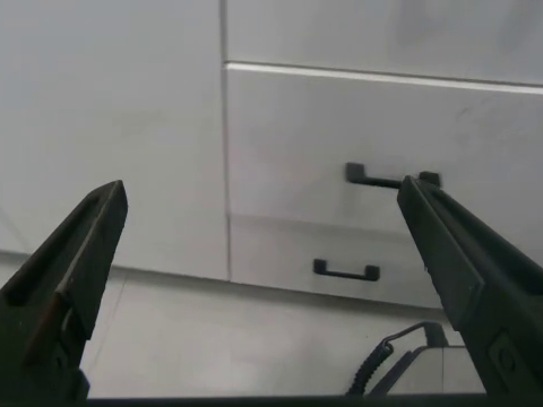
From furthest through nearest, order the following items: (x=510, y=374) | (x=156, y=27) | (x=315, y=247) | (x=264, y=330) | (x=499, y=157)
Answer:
(x=264, y=330) > (x=315, y=247) > (x=499, y=157) > (x=156, y=27) > (x=510, y=374)

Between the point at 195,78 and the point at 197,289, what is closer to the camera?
the point at 195,78

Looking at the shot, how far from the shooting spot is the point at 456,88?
343 mm

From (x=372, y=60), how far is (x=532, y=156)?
0.689 ft

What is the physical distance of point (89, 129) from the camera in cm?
40.8

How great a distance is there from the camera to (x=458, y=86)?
0.342 meters

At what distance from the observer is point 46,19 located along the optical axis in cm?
31.4

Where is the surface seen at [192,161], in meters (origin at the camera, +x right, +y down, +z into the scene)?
(-0.094, -0.050, 0.431)

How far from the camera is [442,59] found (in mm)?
330

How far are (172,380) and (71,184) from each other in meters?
0.417

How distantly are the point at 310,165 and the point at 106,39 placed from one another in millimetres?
242

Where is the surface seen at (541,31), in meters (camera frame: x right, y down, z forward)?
(0.211, -0.136, 0.311)

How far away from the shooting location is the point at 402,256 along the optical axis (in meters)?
0.579

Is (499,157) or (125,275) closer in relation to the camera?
(499,157)

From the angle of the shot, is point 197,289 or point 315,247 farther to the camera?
point 197,289

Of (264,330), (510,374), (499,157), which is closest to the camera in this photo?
(510,374)

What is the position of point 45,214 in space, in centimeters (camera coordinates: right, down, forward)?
(-35.8, 1.7, 55.2)

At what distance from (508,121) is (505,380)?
353 millimetres

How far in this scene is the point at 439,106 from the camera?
1.173 feet

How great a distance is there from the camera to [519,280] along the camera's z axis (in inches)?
3.59

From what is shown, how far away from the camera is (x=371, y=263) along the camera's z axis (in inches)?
23.67

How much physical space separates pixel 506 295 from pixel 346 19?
0.918 ft

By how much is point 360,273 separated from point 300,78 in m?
0.380
